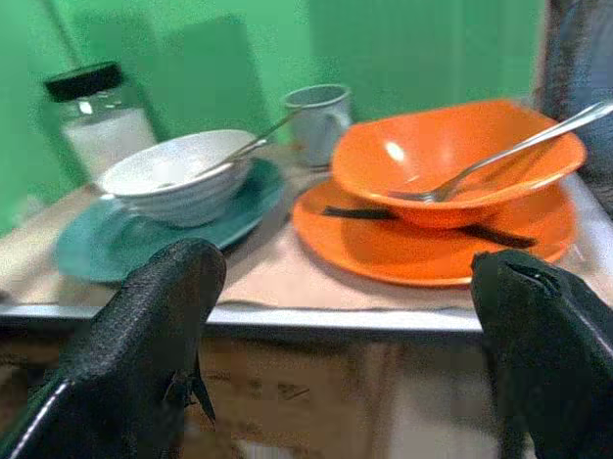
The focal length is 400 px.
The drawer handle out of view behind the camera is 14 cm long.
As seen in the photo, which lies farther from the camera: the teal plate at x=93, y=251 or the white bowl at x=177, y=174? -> The white bowl.
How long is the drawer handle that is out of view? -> The drawer handle is 14 cm long.
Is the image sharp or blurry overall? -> Somewhat blurry
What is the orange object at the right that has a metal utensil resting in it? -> A bowl
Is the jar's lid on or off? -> On
